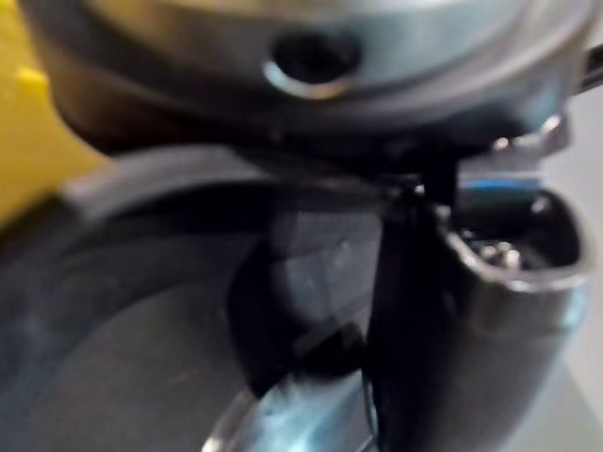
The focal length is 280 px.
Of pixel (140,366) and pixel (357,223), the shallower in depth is pixel (140,366).
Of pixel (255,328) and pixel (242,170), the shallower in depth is pixel (242,170).
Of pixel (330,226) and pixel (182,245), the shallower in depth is pixel (182,245).
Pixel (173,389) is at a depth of 7.0cm.
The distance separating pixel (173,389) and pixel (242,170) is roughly 5.7cm.
